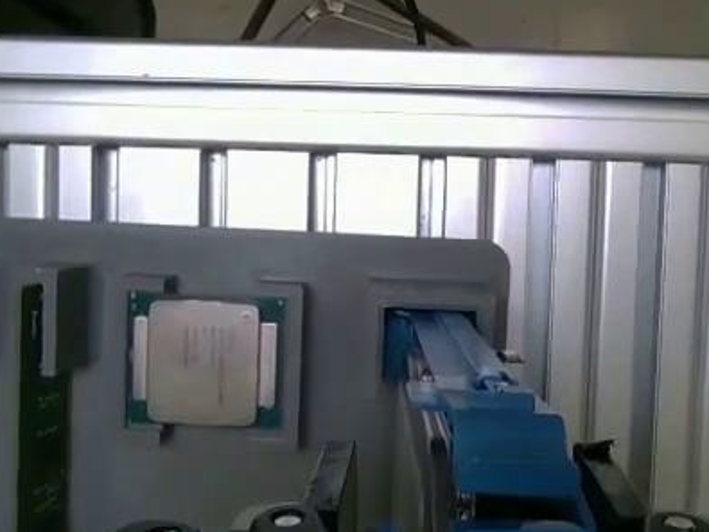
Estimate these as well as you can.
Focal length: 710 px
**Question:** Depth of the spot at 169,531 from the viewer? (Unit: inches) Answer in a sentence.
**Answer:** Looking through the camera, the spot at 169,531 is about 4 in away.

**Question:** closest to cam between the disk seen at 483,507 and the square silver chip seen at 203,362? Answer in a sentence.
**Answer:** In the comparison between the disk seen at 483,507 and the square silver chip seen at 203,362, the closer to the camera is the disk.

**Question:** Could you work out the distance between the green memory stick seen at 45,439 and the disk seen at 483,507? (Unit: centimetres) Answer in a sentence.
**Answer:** The distance from the green memory stick seen at 45,439 to the disk seen at 483,507 is 18 cm.

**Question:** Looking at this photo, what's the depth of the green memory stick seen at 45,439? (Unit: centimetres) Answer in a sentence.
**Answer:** Relative to the camera, the green memory stick seen at 45,439 sits at a depth of 25 cm.

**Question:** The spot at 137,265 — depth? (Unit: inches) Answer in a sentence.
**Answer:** Measured from the camera, the spot at 137,265 is 10 in away.

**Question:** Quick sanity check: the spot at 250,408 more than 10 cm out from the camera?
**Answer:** Yes.

